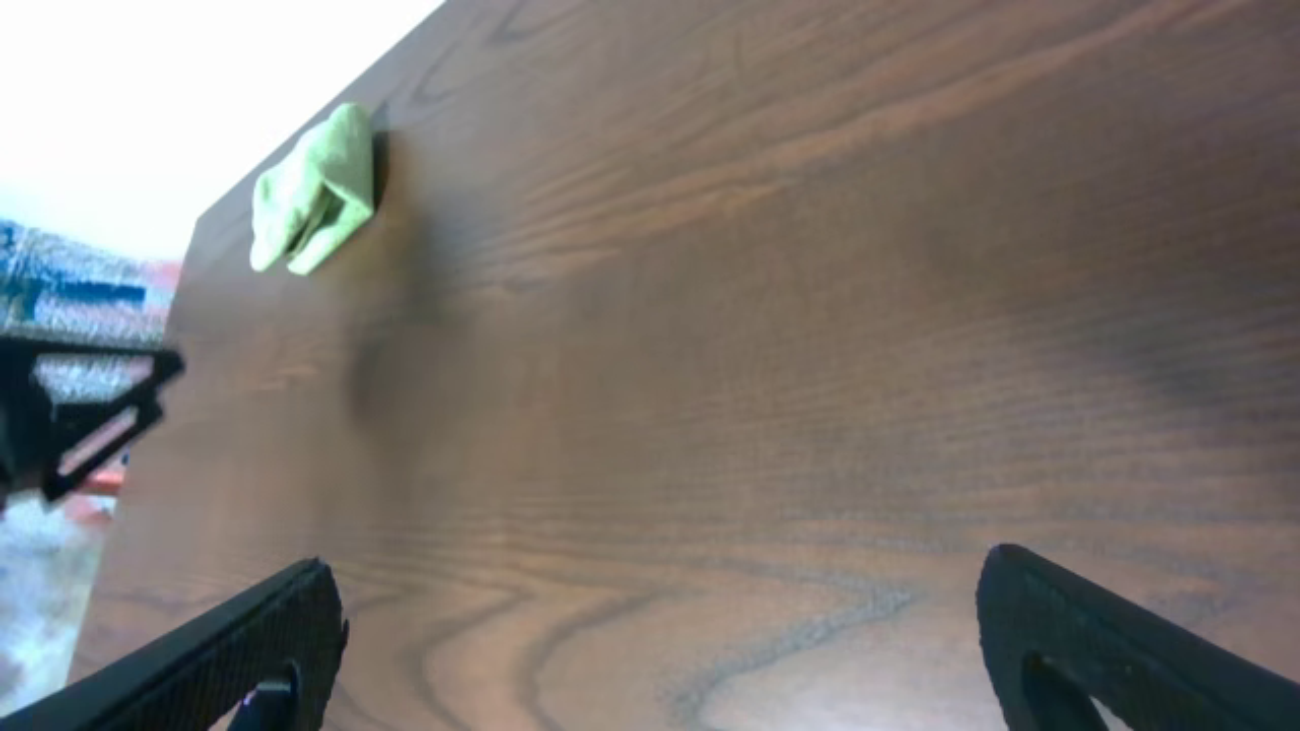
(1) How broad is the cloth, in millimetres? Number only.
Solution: 85
